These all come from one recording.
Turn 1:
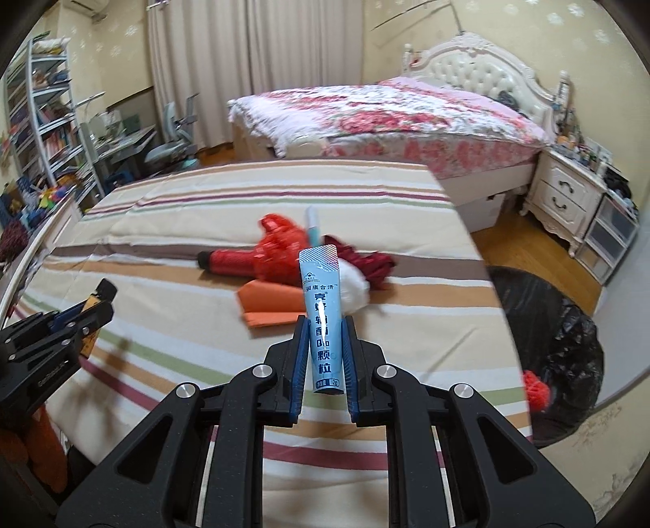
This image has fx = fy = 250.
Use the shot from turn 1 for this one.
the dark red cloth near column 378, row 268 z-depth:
193 mm.
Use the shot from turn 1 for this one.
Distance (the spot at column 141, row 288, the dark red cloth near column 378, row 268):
247 mm.
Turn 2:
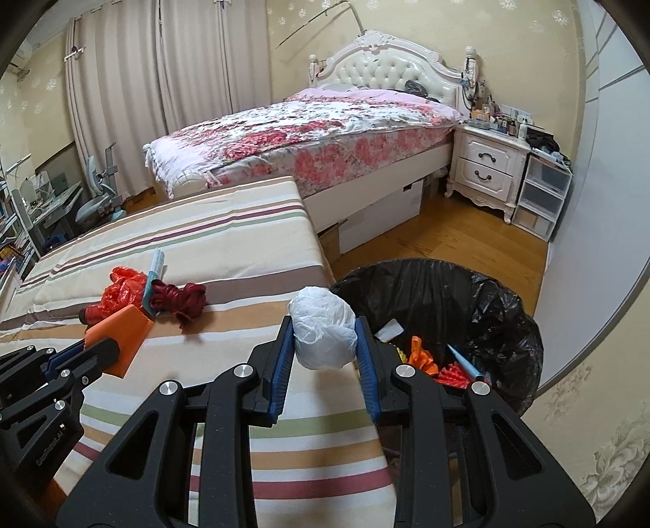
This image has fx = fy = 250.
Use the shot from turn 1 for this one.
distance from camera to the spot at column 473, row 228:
1230 mm.
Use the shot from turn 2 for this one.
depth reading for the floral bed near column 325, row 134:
783 mm.
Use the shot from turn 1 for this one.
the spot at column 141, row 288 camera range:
221 mm.
